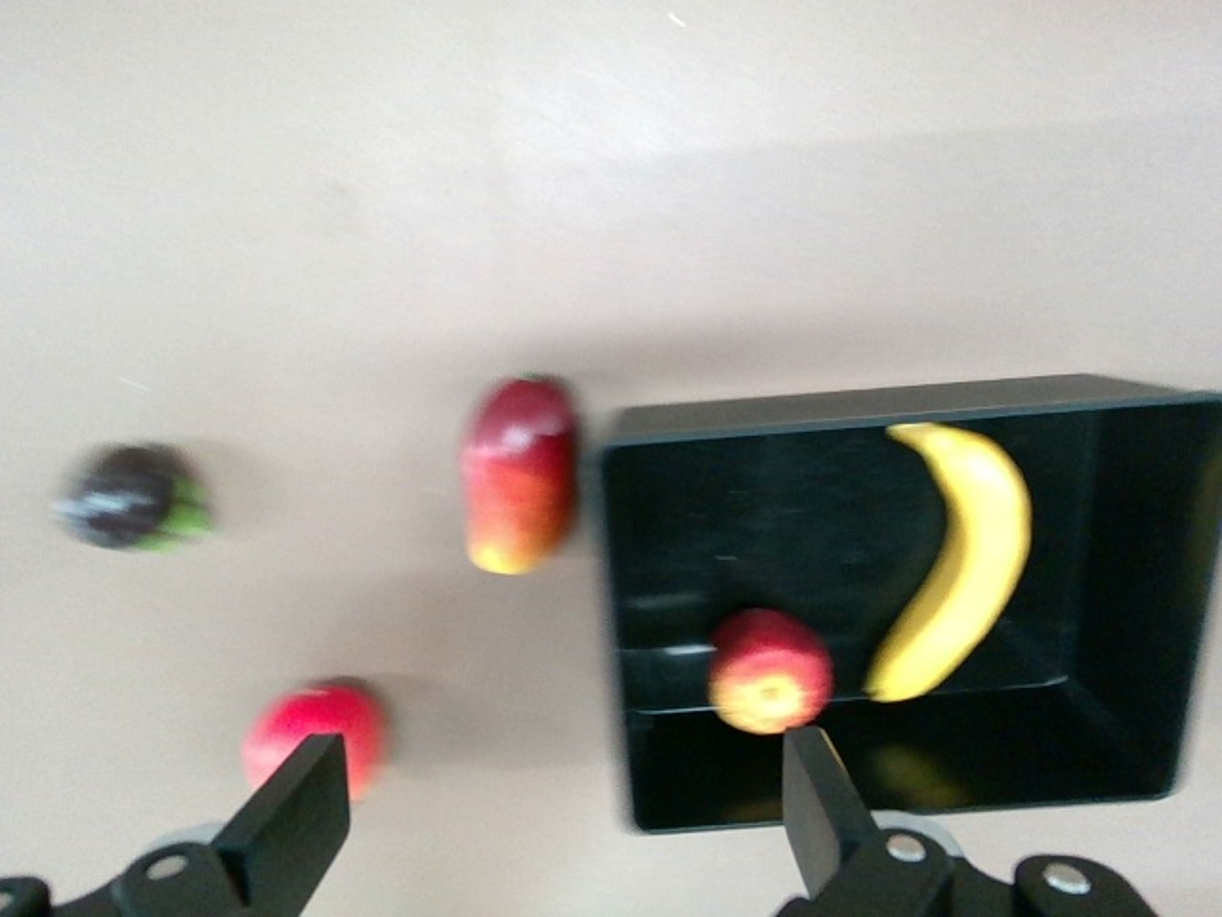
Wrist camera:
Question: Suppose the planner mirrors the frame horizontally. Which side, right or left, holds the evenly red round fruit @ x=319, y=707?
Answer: Right.

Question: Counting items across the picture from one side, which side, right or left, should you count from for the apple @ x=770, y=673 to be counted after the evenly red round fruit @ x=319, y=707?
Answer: Left.

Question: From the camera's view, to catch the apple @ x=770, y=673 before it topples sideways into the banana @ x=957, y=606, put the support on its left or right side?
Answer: Right.

